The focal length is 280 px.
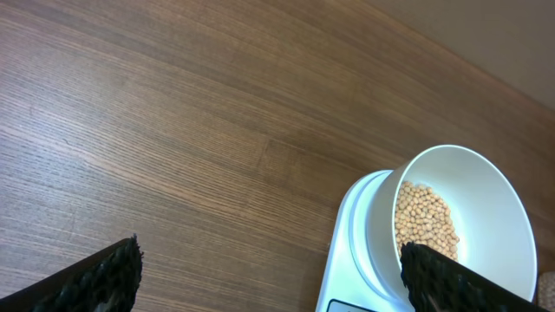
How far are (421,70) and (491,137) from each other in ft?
0.522

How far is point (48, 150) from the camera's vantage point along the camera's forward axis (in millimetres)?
254

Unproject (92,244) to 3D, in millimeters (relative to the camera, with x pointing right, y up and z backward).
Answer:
(-163, -77, -245)

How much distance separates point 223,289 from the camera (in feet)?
0.880

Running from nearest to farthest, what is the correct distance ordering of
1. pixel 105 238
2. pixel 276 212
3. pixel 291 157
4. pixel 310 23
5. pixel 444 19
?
pixel 105 238 < pixel 276 212 < pixel 291 157 < pixel 310 23 < pixel 444 19

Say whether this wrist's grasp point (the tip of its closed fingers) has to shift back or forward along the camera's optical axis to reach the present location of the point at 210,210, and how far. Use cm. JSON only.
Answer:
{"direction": "forward", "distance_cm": 18.9}

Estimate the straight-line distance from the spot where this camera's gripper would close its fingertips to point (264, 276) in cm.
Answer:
20.8

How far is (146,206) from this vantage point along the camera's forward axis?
0.267m

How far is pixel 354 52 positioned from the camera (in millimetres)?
407

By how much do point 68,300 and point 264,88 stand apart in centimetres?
30.5

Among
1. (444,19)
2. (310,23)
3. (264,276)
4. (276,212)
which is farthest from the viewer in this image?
(444,19)

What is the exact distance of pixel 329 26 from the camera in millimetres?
406

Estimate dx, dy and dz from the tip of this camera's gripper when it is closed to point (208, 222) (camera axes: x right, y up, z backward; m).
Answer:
(-0.068, -0.032, -0.185)

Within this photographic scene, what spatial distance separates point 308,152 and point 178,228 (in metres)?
0.167

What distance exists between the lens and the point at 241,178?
304mm

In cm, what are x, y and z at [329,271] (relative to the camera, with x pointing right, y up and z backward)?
(5.2, -11.7, -28.6)

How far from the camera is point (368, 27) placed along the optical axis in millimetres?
431

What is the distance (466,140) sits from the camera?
0.433 m

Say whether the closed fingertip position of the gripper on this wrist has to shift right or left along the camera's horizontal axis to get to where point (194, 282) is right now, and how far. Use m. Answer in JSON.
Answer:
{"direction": "left", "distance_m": 0.077}

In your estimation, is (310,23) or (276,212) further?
(310,23)

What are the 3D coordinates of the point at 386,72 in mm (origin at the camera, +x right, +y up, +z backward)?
(161, 126, -417)

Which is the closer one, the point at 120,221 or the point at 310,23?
the point at 120,221

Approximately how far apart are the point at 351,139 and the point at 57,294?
0.340m

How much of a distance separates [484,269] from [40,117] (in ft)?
1.527

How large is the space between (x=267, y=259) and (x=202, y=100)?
7.28 inches

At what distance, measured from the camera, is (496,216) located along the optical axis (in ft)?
0.966
